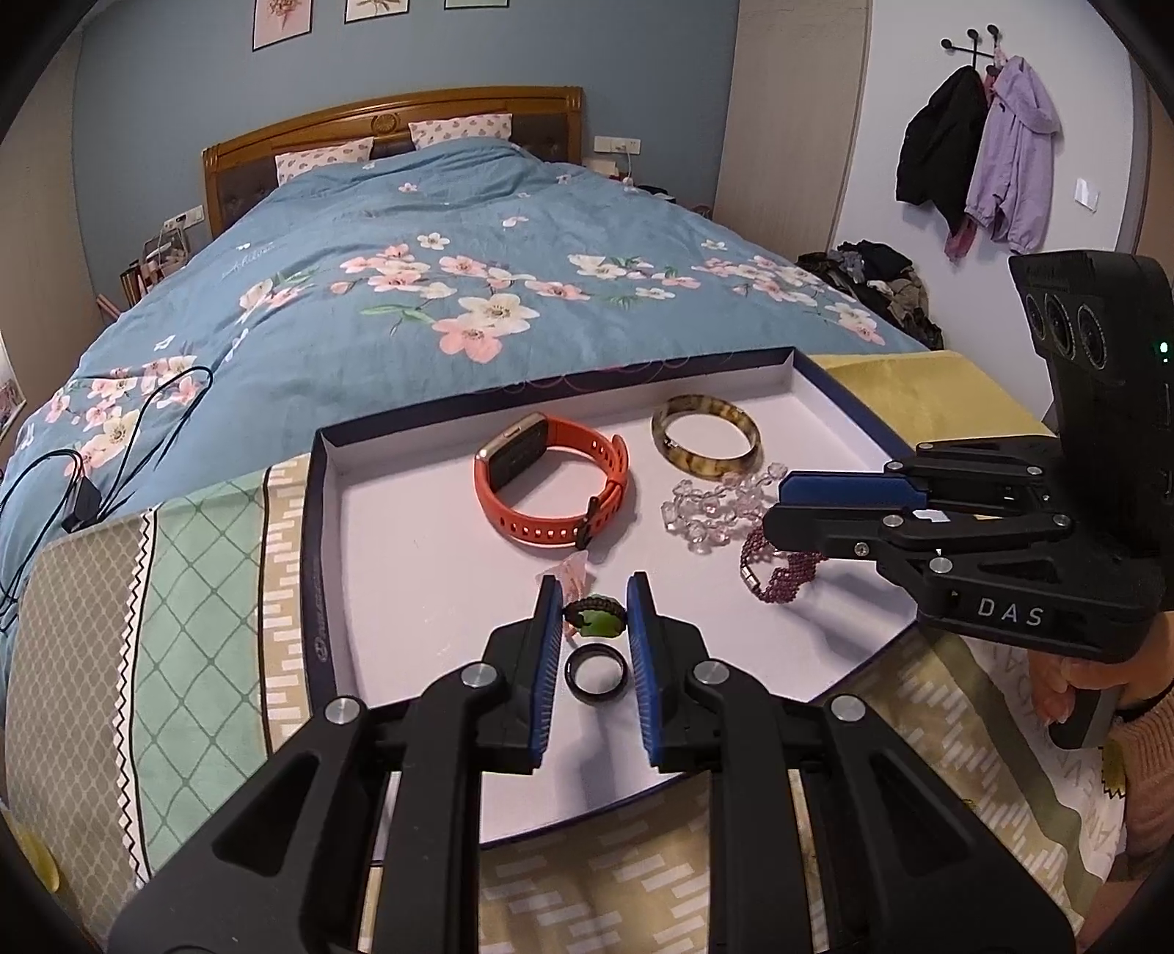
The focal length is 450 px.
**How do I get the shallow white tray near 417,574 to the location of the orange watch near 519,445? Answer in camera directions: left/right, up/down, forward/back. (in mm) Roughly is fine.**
right: 39 millimetres / up: 54 millimetres / forward: 32 millimetres

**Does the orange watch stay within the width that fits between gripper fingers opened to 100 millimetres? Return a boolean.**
true

